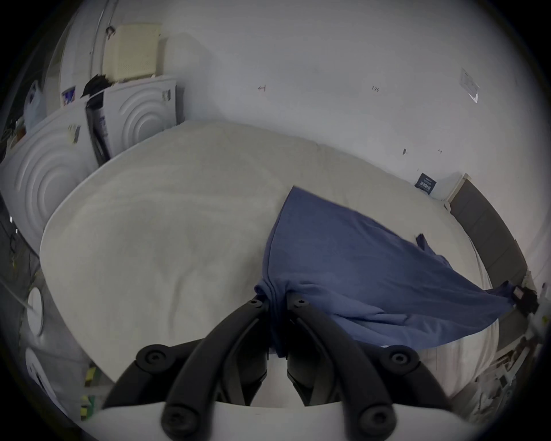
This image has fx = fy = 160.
<question>Can you estimate how far point (384, 215) is from point (190, 255), in cm?</question>
<answer>about 56.5 centimetres</answer>
<question>Tell me how far into the scene point (253, 187) sits, measured from the camera. [cm]</question>
<answer>about 42.6 centimetres</answer>
<question>Depth check: which is nearer the camera, point (254, 192) or point (277, 160)?</question>
<answer>point (254, 192)</answer>
<question>Which is nearer to us in this shot, point (415, 261) or point (190, 255)?</question>
<answer>point (190, 255)</answer>
<question>What depth would a depth sensor at the camera report for point (384, 215), in cm?</question>
<answer>about 47.4 centimetres</answer>
